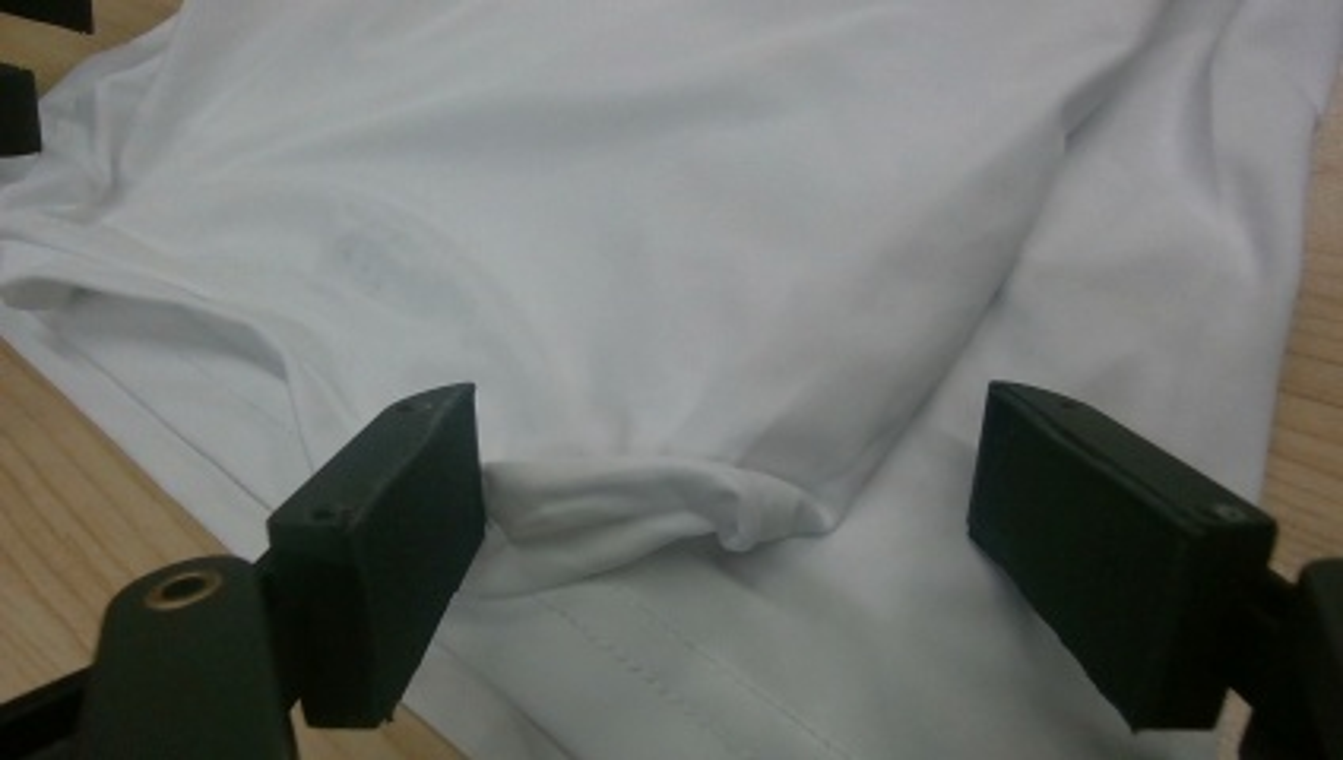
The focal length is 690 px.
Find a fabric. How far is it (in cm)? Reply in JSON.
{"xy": [372, 251], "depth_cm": 15.3}
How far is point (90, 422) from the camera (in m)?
0.152
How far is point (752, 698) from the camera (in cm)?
8.3
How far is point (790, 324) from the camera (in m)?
0.101
